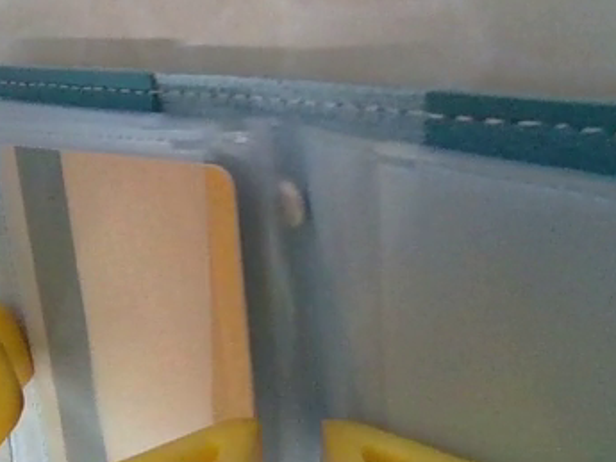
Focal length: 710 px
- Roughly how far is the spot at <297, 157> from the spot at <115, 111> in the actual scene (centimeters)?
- roughly 3.3 centimeters
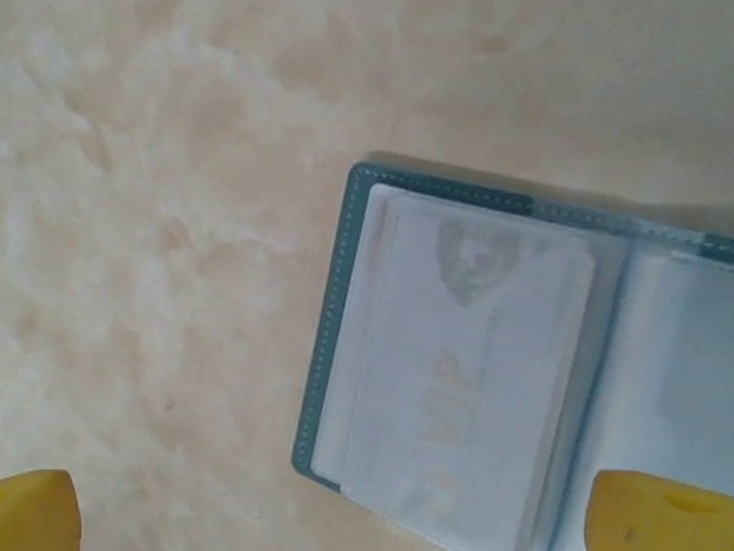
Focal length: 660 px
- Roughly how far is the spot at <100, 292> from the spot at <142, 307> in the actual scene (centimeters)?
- roughly 3.0 centimeters
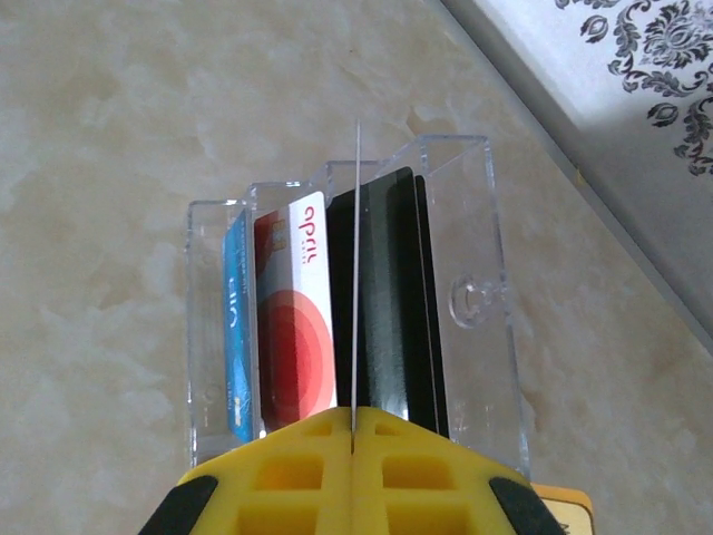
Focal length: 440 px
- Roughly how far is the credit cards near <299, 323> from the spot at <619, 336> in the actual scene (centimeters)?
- roughly 20.9 centimeters
